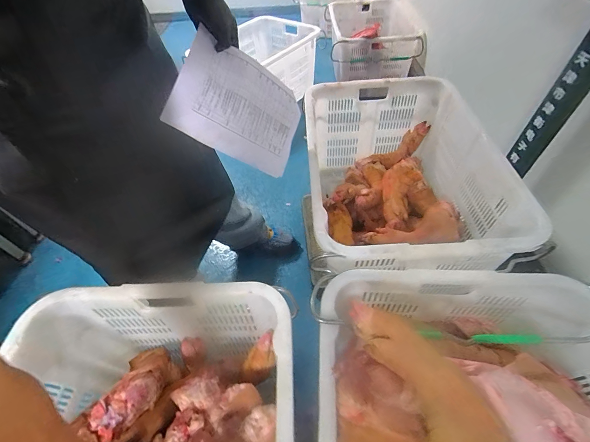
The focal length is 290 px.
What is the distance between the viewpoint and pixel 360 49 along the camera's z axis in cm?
157.8

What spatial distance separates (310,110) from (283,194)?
0.501 meters

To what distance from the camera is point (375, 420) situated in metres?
0.370

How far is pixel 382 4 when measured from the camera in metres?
1.785

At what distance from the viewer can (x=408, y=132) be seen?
108.8 cm

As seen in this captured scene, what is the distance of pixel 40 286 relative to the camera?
543 millimetres

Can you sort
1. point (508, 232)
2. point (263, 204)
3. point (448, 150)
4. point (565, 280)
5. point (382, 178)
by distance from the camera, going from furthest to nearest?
point (263, 204) > point (382, 178) > point (448, 150) > point (508, 232) > point (565, 280)

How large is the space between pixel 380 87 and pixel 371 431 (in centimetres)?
95.0

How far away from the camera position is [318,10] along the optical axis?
82.74 inches

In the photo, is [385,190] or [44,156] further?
[385,190]

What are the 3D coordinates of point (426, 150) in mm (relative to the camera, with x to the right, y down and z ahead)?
(475, -253, 1052)

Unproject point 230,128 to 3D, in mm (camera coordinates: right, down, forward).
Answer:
(-137, -196, 617)

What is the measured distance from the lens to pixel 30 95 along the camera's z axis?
1.190 ft

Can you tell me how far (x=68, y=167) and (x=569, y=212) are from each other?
44.89 inches

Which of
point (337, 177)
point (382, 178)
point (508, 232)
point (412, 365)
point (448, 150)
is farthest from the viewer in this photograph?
point (337, 177)

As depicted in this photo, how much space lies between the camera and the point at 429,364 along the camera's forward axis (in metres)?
0.368

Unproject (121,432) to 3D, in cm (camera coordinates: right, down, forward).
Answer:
(-32.3, 39.4, 54.2)

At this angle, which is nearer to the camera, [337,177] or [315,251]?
[315,251]

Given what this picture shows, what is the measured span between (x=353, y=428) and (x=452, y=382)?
0.140 m

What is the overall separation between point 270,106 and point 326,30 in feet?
6.107

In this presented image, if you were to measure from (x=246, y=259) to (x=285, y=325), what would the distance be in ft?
2.396

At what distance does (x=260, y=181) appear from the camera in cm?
138.1

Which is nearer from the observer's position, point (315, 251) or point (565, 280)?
point (565, 280)
